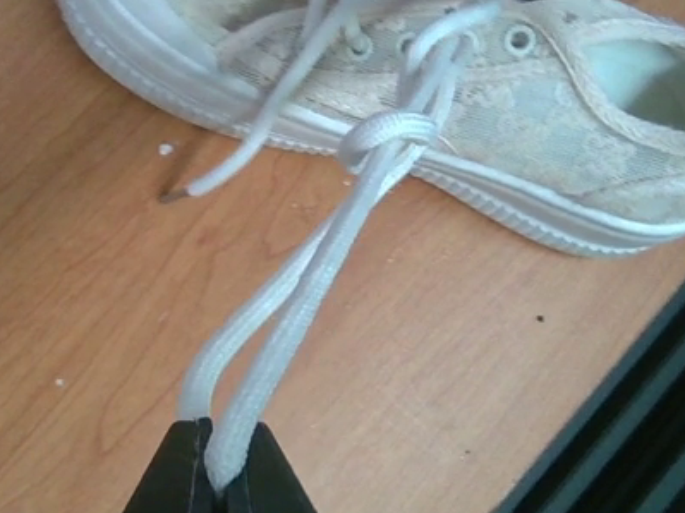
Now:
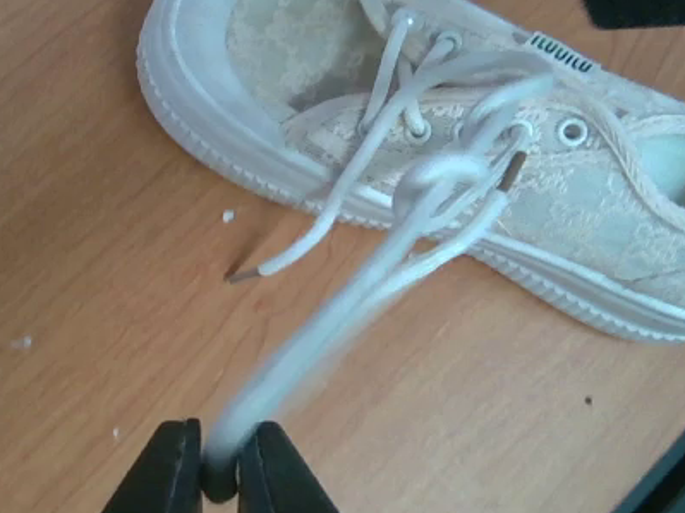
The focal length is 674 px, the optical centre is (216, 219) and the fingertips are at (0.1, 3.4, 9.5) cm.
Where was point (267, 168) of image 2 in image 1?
[201, 94]
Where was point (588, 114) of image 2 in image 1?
[535, 20]
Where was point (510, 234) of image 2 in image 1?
[457, 152]
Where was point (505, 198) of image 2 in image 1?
[451, 114]
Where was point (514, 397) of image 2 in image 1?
[466, 319]
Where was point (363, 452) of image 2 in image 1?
[317, 384]
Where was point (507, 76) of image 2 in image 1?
out of view
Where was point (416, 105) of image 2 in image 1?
[355, 19]
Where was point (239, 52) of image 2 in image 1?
out of view
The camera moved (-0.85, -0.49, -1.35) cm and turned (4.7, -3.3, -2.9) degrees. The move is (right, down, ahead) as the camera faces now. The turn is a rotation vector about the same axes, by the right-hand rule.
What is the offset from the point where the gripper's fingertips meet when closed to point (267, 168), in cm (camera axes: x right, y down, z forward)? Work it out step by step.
In image 1: (201, 94)
Lens distortion: small
Corrected for the turn = (201, 94) rotated by (-4.7, 3.3, 2.9) degrees = (245, 151)
Shift in x = 245 - 267 = -22 px
Pixels from centre = 245 - 216 = 29 px
Depth = (focal length · move right - pixels from centre · move ahead) / shift = (674 · (-0.85) - 29 · (-1.35)) / (-22) = (-572.9 - (-39.15)) / (-22) = -533.75 / (-22) = 24.3 cm
Right of the camera = (x - centre x) · depth / focal length = (267 - 216) · 24.3 / 674 = 1.8 cm
Down from the camera = (y - centre y) · depth / focal length = (168 - 219) · 24.3 / 674 = -1.8 cm
From the fingertips = (right, down, depth) - fingertips = (1.8, -1.8, 24.3) - (0.1, 3.4, 9.5) = (1.7, -5.2, 14.8) cm
If I closed now, would that point be between the fingertips? no
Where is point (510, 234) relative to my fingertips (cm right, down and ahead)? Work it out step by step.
In image 1: (457, 152)
Lens distortion: small
Corrected for the turn = (457, 152) rotated by (-4.7, 3.3, 2.9) degrees = (502, 220)
Shift in y = 220 - 234 = -14 px
Pixels from centre = 220 - 219 = 1 px
Depth = (focal length · move down - pixels from centre · move ahead) / shift = (674 · (-0.49) - 1 · (-1.35)) / (-14) = (-330.26 - (-1.35)) / (-14) = -328.91 / (-14) = 23.5 cm
Right of the camera = (x - centre x) · depth / focal length = (510 - 216) · 23.5 / 674 = 10.3 cm
Down from the camera = (y - centre y) · depth / focal length = (234 - 219) · 23.5 / 674 = 0.5 cm
From the fingertips = (right, down, depth) - fingertips = (10.3, 0.5, 23.5) - (0.1, 3.4, 9.5) = (10.2, -2.9, 14.0) cm
If I closed now, would that point be between the fingertips? no
